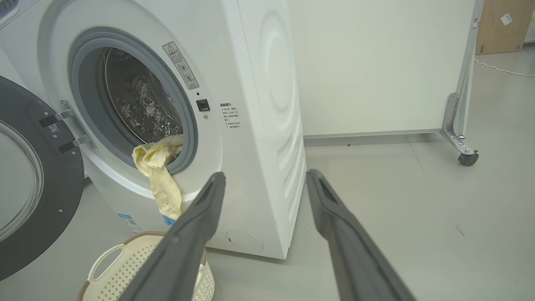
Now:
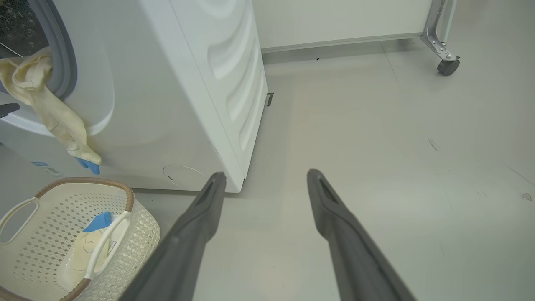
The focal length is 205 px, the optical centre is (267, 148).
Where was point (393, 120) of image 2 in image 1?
[420, 205]
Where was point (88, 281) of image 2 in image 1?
out of view
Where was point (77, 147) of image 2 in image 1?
[169, 209]
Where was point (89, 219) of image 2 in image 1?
hidden
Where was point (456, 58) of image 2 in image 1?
[474, 152]
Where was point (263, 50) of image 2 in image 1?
[305, 137]
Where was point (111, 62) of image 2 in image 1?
[224, 161]
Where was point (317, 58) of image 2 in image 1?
[349, 144]
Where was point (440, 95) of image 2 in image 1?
[463, 185]
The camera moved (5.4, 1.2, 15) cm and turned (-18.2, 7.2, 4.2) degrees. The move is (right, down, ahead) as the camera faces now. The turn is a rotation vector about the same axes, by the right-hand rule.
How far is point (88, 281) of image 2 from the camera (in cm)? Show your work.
Match in image 1: out of view, so can't triangulate
Estimated depth ~ 29.8 cm
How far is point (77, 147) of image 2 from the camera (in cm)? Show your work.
Match in image 1: (169, 209)
Lens distortion: too large to triangulate
Estimated depth ~ 41.0 cm
